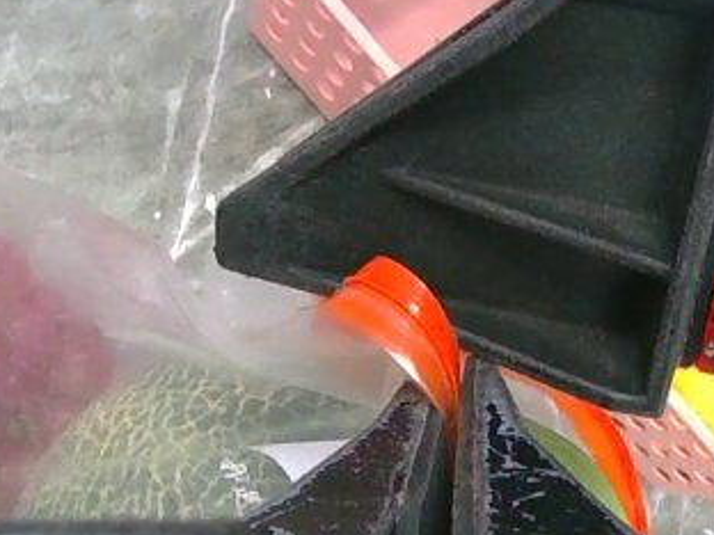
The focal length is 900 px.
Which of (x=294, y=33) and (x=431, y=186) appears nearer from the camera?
(x=431, y=186)

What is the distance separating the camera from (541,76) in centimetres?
12.6

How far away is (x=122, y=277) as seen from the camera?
340mm

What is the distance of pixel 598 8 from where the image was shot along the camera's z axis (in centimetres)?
12.0

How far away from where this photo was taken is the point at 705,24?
0.115m

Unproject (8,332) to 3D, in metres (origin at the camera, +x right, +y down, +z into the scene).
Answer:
(-0.118, 0.022, 0.328)

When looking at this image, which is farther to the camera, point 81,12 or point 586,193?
point 81,12

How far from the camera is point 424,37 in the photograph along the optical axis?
0.394 m

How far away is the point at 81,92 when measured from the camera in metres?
0.352

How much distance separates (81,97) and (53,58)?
17 millimetres

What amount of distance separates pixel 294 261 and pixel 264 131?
0.732 ft

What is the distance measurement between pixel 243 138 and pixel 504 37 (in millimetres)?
253

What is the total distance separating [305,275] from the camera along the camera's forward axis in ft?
0.499

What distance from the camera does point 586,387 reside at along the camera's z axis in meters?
0.132

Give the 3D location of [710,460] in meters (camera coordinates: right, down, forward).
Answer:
(0.129, 0.071, 0.311)

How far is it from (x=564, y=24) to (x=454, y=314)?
1.94 inches

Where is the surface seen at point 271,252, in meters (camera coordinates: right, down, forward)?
(-0.014, -0.002, 0.153)

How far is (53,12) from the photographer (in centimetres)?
35.6

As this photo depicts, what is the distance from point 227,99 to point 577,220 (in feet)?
0.848

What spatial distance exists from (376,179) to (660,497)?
0.295 m

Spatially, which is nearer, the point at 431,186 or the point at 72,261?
the point at 431,186
